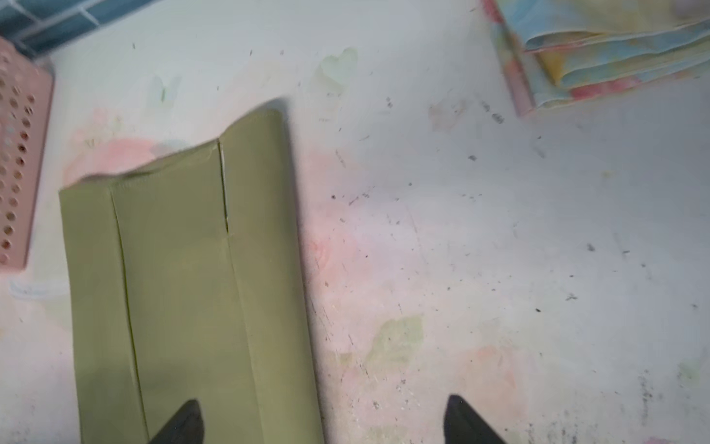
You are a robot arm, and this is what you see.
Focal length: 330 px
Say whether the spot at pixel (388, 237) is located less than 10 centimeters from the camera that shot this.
No.
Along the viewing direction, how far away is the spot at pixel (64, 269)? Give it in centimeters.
32.6 centimeters.
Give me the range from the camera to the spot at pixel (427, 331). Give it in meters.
0.240 meters.
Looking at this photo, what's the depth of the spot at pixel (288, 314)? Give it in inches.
10.1 inches.
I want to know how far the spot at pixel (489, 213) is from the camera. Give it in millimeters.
246 millimeters.
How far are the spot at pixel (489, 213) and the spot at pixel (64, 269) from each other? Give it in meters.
0.424 meters.
